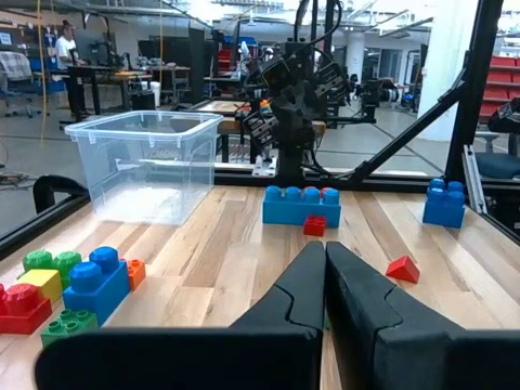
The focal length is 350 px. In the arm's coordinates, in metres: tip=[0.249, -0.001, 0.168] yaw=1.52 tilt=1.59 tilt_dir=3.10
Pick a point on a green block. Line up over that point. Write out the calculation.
Green block: at (72, 323)
Going straight down, the gripper lands: below the image
Gap right in the image ~ -0.205 m
Gap up in the image ~ 0.160 m
Image right, in the arm's axes = (cos(yaw), sin(yaw)) = (cos(1.52), sin(1.52)) = (0.051, 0.999)
Image up, in the arm's axes = (-sin(yaw), cos(yaw)) = (-0.999, 0.051)
Move = gap right * image right + gap up * image up = -0.205 * (0.051, 0.999) + 0.160 * (-0.999, 0.051) = (-0.170, -0.197) m
Target = tip + move = (0.249, -0.001) + (-0.170, -0.197) = (0.079, -0.198) m
Distance to move = sqrt((-0.170)**2 + (-0.197)**2) = 0.260 m
Lined up already (within 0.02 m)? 0.260 >= 0.02, so no
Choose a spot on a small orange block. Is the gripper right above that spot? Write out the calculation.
Small orange block: at (134, 264)
Going straight down, the gripper lands: below the image
Gap right in the image ~ -0.192 m
Gap up in the image ~ 0.259 m
Image right, in the arm's axes = (cos(yaw), sin(yaw)) = (cos(1.52), sin(1.52)) = (0.051, 0.999)
Image up, in the arm's axes = (-sin(yaw), cos(yaw)) = (-0.999, 0.051)
Move = gap right * image right + gap up * image up = -0.192 * (0.051, 0.999) + 0.259 * (-0.999, 0.051) = (-0.269, -0.179) m
Target = tip + move = (0.249, -0.001) + (-0.269, -0.179) = (-0.020, -0.180) m
Distance to move = sqrt((-0.269)**2 + (-0.179)**2) = 0.323 m
Lined up (within 0.02 m)? 0.323 >= 0.02, so no
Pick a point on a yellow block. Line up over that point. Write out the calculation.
Yellow block: at (43, 277)
Going straight down, the gripper lands: below the image
Gap right in the image ~ -0.260 m
Gap up in the image ~ 0.205 m
Image right, in the arm's axes = (cos(yaw), sin(yaw)) = (cos(1.52), sin(1.52)) = (0.051, 0.999)
Image up, in the arm's axes = (-sin(yaw), cos(yaw)) = (-0.999, 0.051)
Move = gap right * image right + gap up * image up = -0.260 * (0.051, 0.999) + 0.205 * (-0.999, 0.051) = (-0.218, -0.249) m
Target = tip + move = (0.249, -0.001) + (-0.218, -0.249) = (0.031, -0.250) m
Distance to move = sqrt((-0.218)**2 + (-0.249)**2) = 0.331 m
Lined up already (within 0.02 m)? 0.331 >= 0.02, so no
